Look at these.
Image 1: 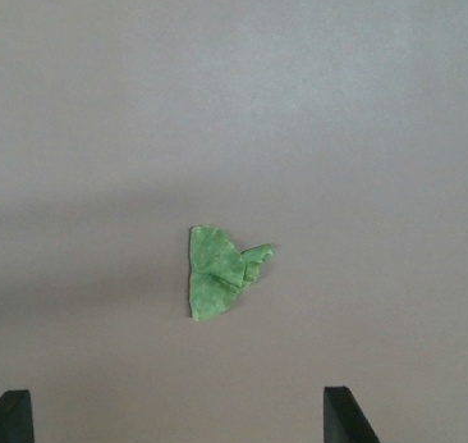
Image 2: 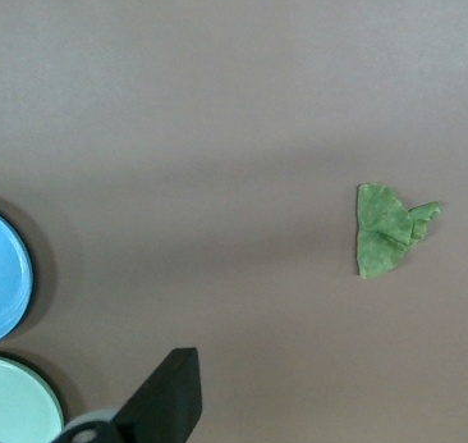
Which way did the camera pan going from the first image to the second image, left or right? Left
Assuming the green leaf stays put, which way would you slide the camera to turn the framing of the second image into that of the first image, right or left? Right
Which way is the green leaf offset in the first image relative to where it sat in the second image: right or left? Left
